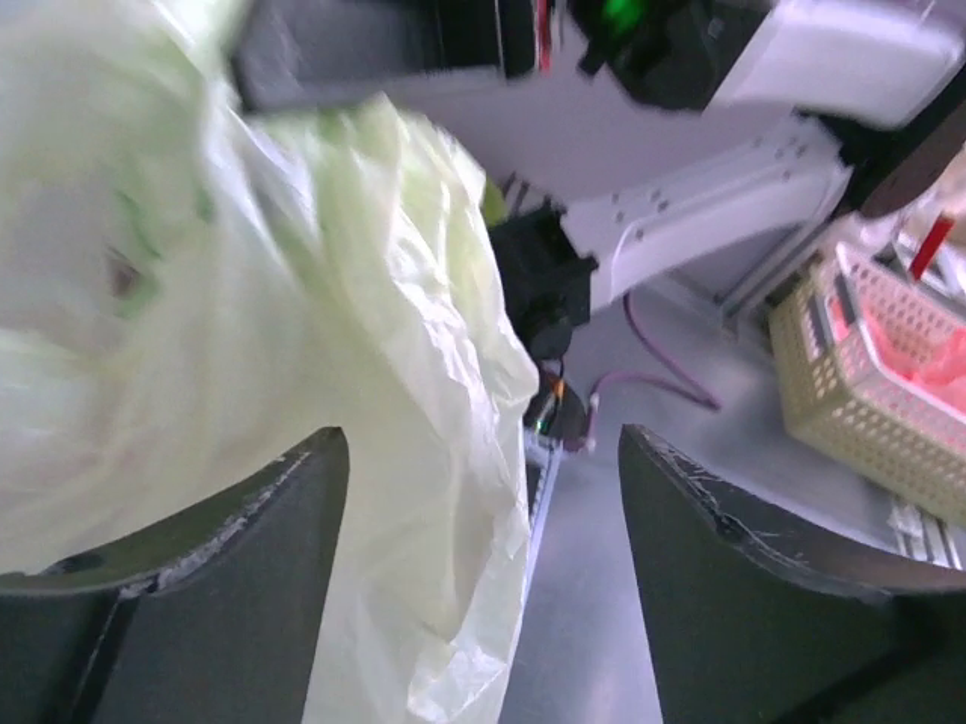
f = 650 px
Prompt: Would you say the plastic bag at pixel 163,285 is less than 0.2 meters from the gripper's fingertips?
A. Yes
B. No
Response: A. Yes

